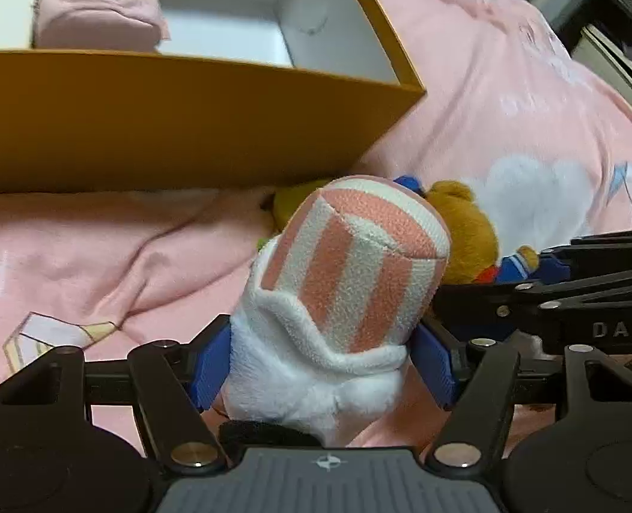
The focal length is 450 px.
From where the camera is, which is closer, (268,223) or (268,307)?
(268,307)

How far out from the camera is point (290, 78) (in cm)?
21.6

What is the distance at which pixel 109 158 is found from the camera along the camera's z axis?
0.227m

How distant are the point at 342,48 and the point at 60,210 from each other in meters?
0.241

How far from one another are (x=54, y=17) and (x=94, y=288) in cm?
17.2

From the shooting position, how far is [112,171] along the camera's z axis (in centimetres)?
23.9

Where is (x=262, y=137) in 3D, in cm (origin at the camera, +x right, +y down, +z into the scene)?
(-3.2, -7.0, 26.0)

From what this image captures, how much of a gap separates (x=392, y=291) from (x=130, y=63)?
14.6 cm

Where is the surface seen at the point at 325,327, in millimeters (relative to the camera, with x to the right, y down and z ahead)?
(3, 21, 132)

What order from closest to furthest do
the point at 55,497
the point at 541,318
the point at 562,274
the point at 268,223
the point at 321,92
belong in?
the point at 55,497, the point at 541,318, the point at 562,274, the point at 321,92, the point at 268,223

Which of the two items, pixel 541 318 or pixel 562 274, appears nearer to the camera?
pixel 541 318

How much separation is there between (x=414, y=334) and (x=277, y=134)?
0.545 ft

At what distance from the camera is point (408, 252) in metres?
0.128

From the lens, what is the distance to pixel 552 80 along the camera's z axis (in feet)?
1.111

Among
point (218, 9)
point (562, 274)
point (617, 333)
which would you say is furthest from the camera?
point (218, 9)

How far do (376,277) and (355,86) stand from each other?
15.0 cm

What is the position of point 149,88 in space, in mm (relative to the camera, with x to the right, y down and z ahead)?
(-79, -77, 190)

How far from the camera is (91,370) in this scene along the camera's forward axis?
3.56 inches

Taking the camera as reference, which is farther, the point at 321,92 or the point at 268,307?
the point at 321,92

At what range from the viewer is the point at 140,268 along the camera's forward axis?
236 millimetres

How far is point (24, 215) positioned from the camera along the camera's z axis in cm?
21.3

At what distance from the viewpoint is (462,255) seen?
0.210 metres

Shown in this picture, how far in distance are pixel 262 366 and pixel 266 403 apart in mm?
12
